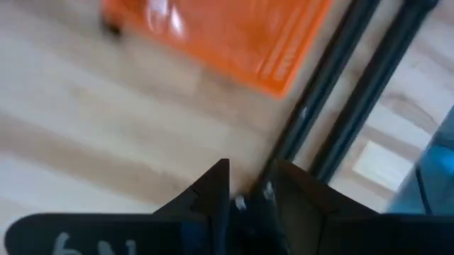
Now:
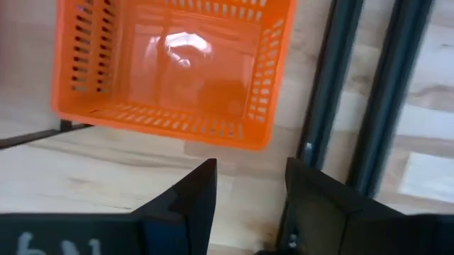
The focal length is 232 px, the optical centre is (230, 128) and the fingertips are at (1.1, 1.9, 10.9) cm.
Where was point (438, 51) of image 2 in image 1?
[410, 68]
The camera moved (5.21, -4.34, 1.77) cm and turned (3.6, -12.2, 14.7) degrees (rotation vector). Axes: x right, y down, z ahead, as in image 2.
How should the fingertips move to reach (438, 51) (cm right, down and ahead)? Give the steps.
In image 1: (410, 68)
Lens distortion: small
Without the rotation = (410, 68) rotated by (-3.6, 12.2, -14.7) degrees = (474, 14)
Shift in y = 14 − 51 = -37 px
Pixels from centre = 14 − 128 = -114 px
Depth = (focal length × move down − pixels from centre × move ahead) ÷ shift = (232 × (-4.34) − (-114) × 1.77) ÷ (-37) = (-1006.88 − (-201.78)) ÷ (-37) = -805.1 ÷ (-37) = 21.8 cm
Right of the camera ≈ 19.7 cm
Down from the camera ≈ -7.4 cm
Offset = (right, down, depth) − fingertips = (19.7, -7.4, 21.8) − (1.1, 1.9, 10.9) = (18.6, -9.3, 10.9) cm
Between the fingers? no
